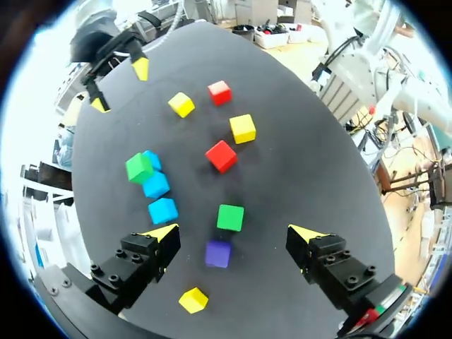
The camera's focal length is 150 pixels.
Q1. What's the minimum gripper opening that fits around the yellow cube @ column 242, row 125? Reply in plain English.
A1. Close to 3.2 cm.

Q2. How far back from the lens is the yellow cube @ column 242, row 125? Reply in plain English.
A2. 20.4 cm from the camera.

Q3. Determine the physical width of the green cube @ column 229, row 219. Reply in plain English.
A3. I'd say 3.0 cm.

